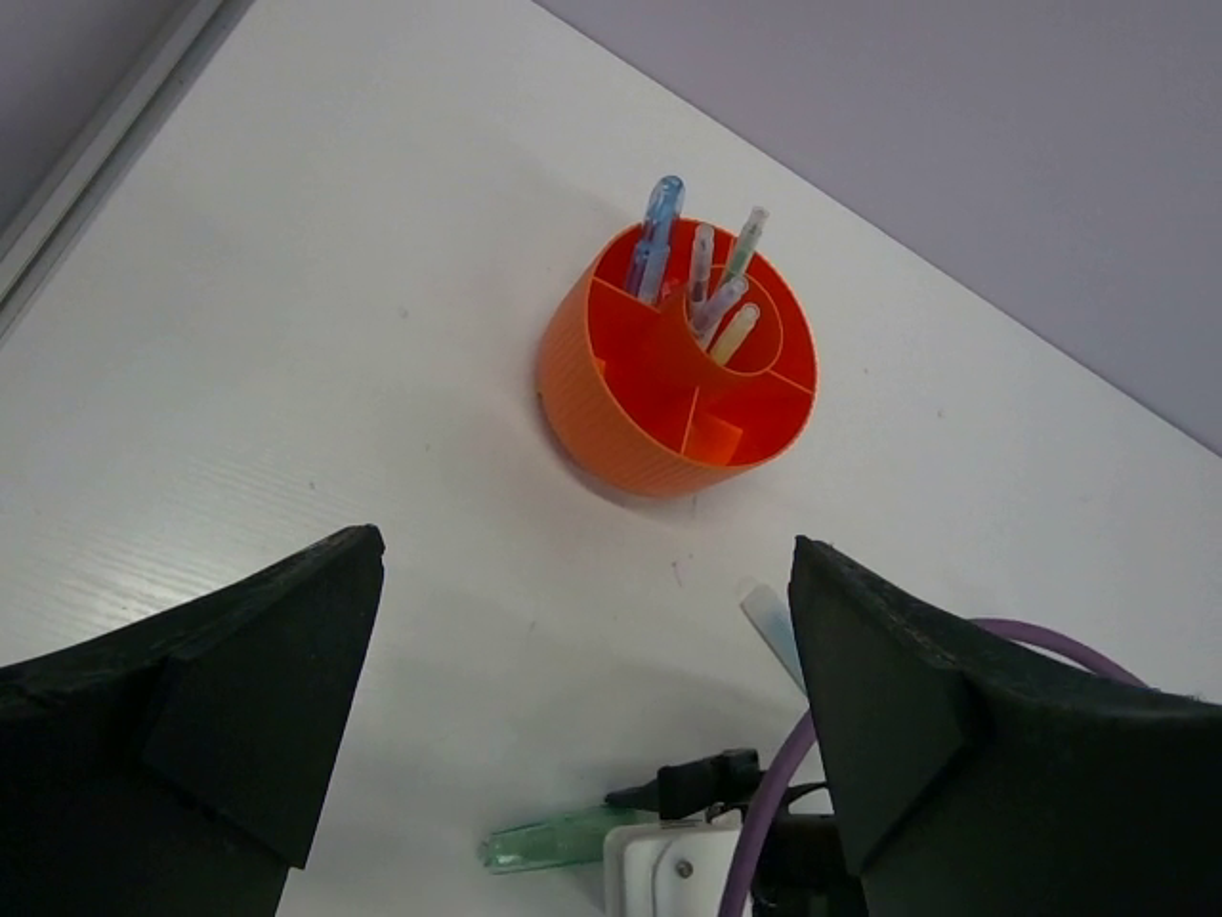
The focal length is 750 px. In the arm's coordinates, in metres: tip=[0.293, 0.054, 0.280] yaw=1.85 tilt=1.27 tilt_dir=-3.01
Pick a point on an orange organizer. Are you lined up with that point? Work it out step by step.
Orange organizer: pixel (592, 411)
Spot straight below the gripper: (365, 664)
Gap right in the image ≈ 0.089 m
Gap up in the image ≈ 0.126 m
Image right, in the arm's axes = (cos(yaw), sin(yaw)) = (cos(1.85), sin(1.85)) = (-0.276, 0.961)
Image up, in the arm's axes = (-sin(yaw), cos(yaw)) = (-0.961, -0.276)
Move = gap right * image right + gap up * image up = 0.089 * (-0.276, 0.961) + 0.126 * (-0.961, -0.276) = (-0.146, 0.051) m
Goal = tip + move = (0.293, 0.054) + (-0.146, 0.051) = (0.147, 0.105) m
Distance to move = sqrt((-0.146)^2 + 0.051^2) = 0.155 m
Lined up (within 0.02 m)? 0.155 >= 0.02, so no
